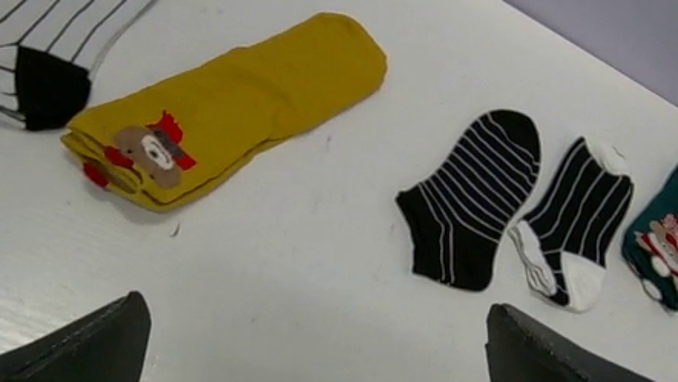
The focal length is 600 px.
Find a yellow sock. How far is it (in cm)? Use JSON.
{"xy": [160, 146], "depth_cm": 41.0}
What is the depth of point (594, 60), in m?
0.650
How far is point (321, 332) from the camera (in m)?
0.422
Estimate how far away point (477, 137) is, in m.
0.538
